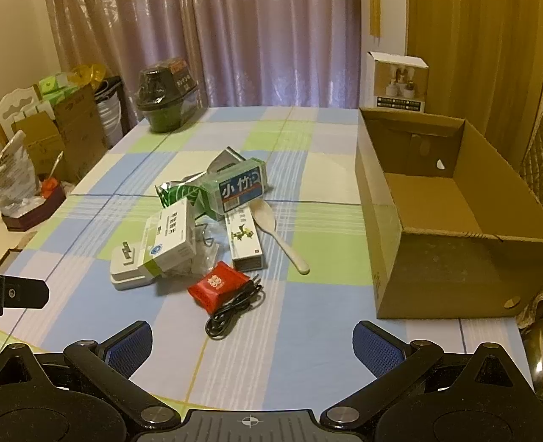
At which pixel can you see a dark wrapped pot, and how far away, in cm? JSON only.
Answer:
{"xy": [164, 94], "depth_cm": 69.5}

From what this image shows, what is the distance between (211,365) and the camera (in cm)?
29.6

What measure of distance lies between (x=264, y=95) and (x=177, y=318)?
5.091ft

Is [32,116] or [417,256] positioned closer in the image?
[417,256]

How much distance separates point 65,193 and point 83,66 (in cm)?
95.4

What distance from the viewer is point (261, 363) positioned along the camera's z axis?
0.299 metres

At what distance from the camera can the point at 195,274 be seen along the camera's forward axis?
390 mm

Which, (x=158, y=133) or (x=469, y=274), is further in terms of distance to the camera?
(x=158, y=133)

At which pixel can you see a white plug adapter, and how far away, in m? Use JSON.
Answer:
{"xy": [130, 270], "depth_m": 0.369}

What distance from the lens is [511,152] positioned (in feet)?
2.679

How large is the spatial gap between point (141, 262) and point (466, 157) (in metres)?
0.547

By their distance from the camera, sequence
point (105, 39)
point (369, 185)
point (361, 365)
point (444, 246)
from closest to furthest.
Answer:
point (444, 246) < point (361, 365) < point (369, 185) < point (105, 39)

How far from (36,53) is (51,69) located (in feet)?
0.560

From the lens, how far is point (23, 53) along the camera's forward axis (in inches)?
50.90

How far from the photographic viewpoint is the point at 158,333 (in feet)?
1.073

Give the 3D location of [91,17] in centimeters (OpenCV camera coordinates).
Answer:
(-100.7, -122.4, 136.0)

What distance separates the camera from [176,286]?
38.2 cm

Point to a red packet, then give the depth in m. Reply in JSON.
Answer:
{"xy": [218, 285], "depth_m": 0.358}

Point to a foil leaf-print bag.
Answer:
[181,193]

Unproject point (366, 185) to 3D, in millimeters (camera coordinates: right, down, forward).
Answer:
(135, -52, 439)

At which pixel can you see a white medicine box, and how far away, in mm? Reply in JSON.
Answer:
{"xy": [171, 239], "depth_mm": 358}

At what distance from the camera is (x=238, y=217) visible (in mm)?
448

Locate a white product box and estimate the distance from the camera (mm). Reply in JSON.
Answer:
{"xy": [399, 81], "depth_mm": 628}
